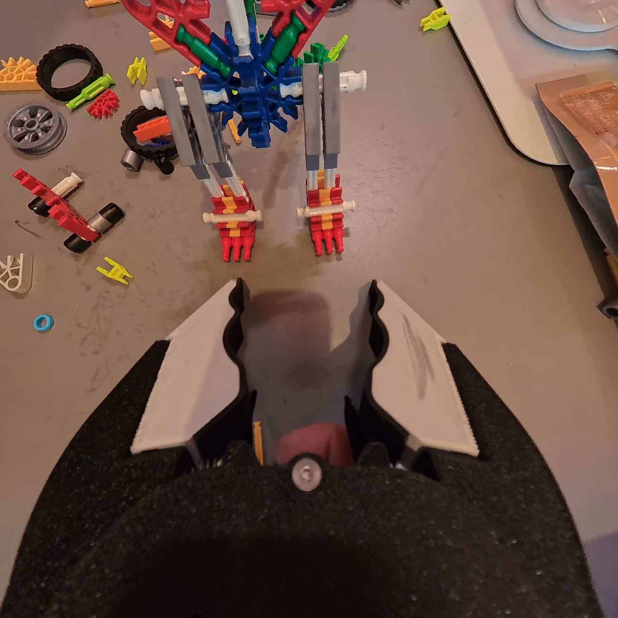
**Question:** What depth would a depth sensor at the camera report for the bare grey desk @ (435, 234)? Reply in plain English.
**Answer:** The bare grey desk @ (435, 234) has a depth from the camera of 6.2 inches.

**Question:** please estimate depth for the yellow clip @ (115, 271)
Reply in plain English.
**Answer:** From where the picture was taken, the yellow clip @ (115, 271) is about 6.1 inches away.

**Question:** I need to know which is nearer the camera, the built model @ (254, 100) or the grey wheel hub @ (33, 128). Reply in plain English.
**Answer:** Comparing the built model @ (254, 100) with the grey wheel hub @ (33, 128), the nearer to the camera is the built model.

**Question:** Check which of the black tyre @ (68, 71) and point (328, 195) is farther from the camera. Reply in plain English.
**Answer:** Of the pair the black tyre @ (68, 71) and point (328, 195), the one farther out is the black tyre @ (68, 71).

